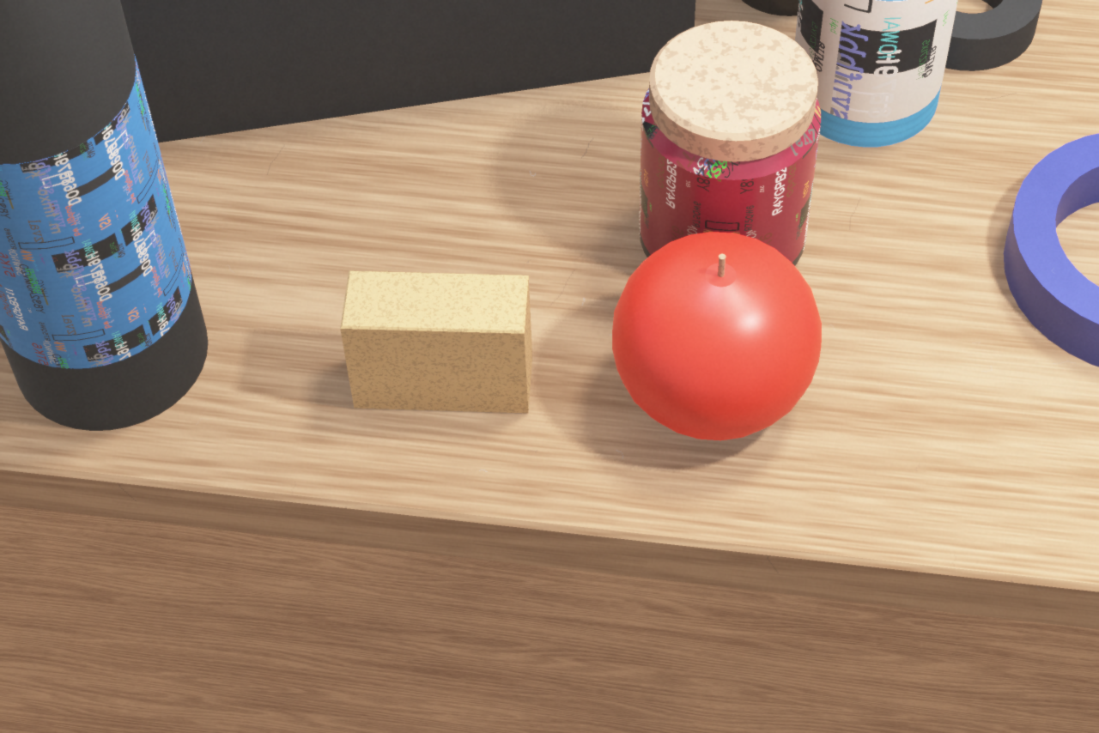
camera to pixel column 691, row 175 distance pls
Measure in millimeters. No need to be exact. About 733mm
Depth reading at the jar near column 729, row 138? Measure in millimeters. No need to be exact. About 717mm
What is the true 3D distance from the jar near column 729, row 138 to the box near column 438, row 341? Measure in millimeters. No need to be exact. About 129mm
